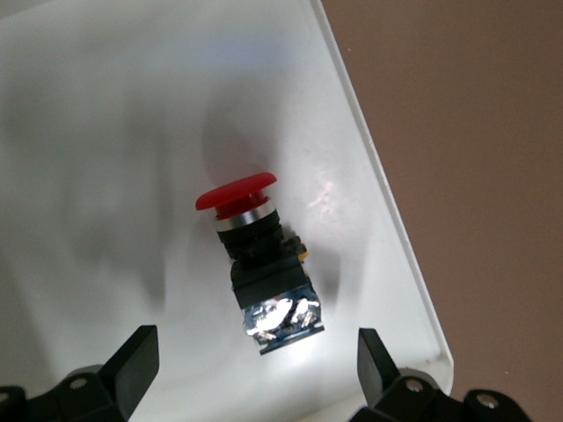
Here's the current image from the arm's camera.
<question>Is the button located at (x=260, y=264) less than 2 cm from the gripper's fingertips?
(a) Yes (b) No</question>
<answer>(b)</answer>
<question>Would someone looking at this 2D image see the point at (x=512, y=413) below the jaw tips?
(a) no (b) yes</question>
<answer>(b)</answer>
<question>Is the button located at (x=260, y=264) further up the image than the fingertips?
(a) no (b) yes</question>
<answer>(b)</answer>
